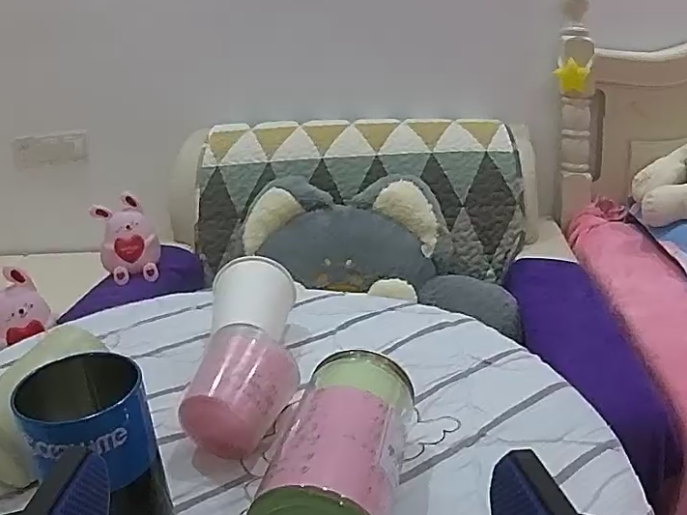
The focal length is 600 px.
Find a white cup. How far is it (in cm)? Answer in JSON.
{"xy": [256, 292], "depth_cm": 48.3}
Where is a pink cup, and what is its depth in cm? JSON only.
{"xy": [245, 380], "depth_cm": 37.2}
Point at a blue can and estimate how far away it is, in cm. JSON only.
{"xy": [111, 418], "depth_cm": 24.5}
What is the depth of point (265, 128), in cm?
126.1
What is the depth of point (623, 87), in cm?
108.1
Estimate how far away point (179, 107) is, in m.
1.346
